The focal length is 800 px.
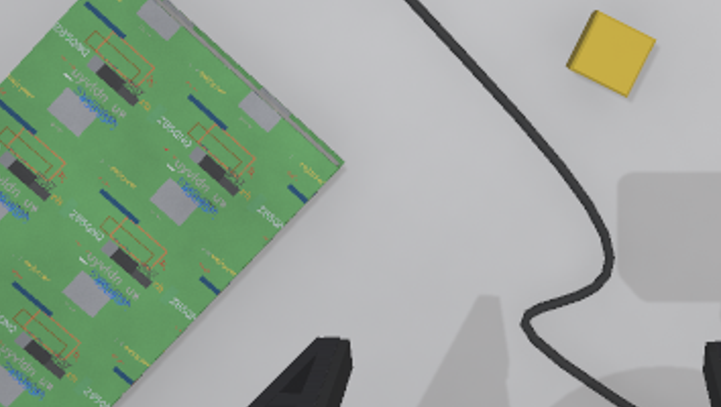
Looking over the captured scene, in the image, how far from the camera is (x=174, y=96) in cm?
36.6

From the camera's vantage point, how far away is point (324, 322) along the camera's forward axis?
39.3 cm

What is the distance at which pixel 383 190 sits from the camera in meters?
0.373

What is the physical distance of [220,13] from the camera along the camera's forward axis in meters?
0.369

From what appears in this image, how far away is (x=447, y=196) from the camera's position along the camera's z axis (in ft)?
1.209

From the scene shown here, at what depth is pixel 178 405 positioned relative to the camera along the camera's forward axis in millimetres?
415

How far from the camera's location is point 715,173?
1.122 feet

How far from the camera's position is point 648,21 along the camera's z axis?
0.332 metres
